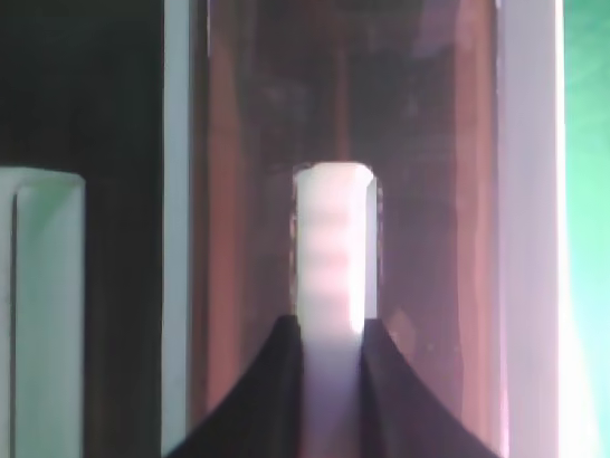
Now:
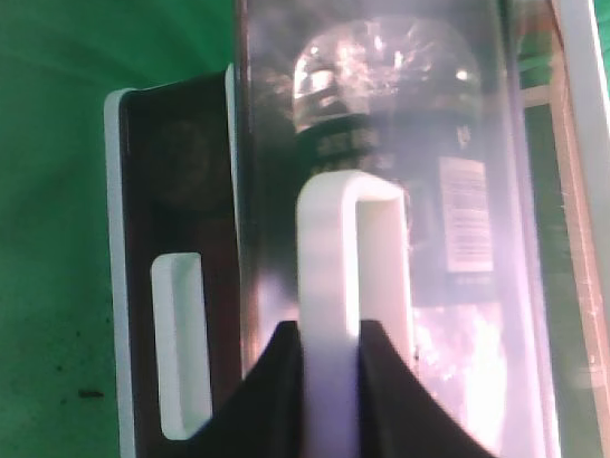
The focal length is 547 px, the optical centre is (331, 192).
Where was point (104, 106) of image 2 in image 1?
out of view
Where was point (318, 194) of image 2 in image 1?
moved
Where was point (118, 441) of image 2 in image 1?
out of view
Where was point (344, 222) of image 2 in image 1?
moved
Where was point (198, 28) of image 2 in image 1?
out of view
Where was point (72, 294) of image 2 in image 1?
out of view
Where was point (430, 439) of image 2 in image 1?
on the gripper
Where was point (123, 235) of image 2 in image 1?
out of view
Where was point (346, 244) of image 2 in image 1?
moved
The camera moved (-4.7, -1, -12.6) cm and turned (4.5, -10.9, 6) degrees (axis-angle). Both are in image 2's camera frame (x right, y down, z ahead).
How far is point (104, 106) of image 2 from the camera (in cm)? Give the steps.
Same point in image 1: out of view, so can't triangulate
Estimated depth ≈ 38.0 cm
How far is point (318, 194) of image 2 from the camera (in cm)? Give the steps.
Same point in image 1: it moved, so can't triangulate
Estimated depth ≈ 10.7 cm
